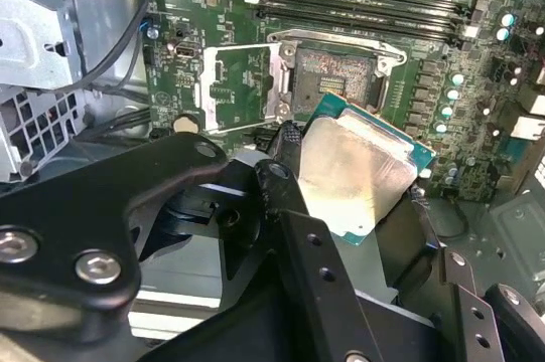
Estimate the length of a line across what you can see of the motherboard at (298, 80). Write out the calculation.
Physical span ≈ 29.1 cm
Edges: (148, 80), (534, 80)
Apparent span = 534 - 148 = 386 px
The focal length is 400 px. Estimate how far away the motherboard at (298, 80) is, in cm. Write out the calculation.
Depth = focal length * physical span / apparent span = 400 * 29.1 / 386 = 30.2 cm
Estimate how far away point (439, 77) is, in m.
0.30
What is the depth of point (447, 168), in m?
0.35
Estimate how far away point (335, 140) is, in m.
0.14
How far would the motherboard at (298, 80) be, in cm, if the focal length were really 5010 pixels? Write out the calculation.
Depth = focal length * physical span / apparent span = 5010 * 29.1 / 386 = 377.7 cm
